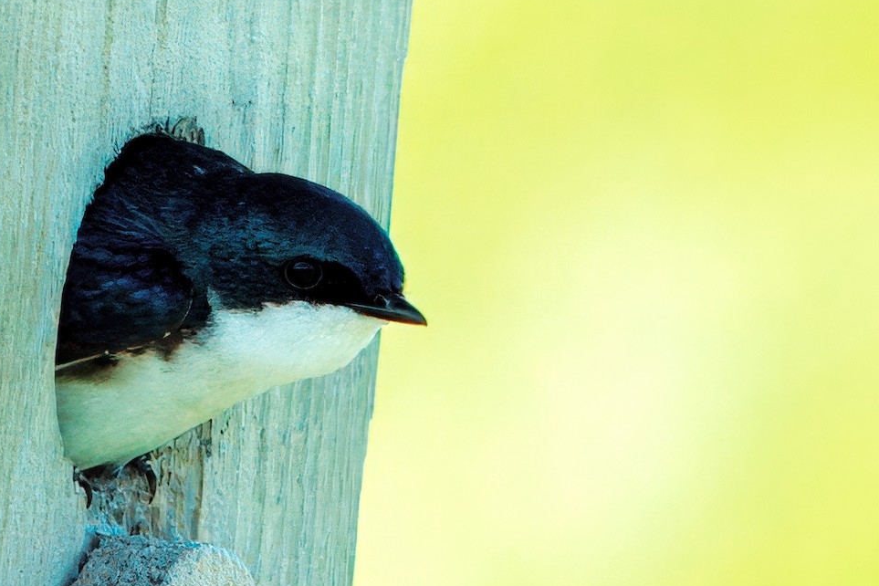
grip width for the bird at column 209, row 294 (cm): 4.3
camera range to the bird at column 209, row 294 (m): 0.340
